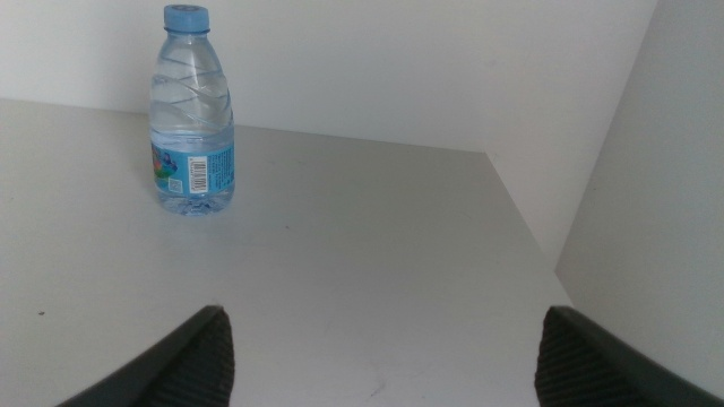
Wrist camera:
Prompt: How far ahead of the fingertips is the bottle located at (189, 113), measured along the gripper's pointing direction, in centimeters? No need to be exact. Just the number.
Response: 30

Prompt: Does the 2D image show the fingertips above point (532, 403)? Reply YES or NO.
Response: YES

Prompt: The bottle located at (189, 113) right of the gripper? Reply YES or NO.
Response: NO

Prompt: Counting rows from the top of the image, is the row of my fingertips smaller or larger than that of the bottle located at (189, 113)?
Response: larger

